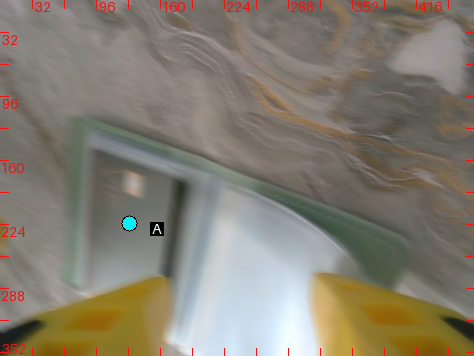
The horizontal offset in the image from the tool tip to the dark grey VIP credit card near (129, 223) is 5.5 centimetres left.
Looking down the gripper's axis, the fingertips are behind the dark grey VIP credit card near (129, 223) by 5.2 centimetres.
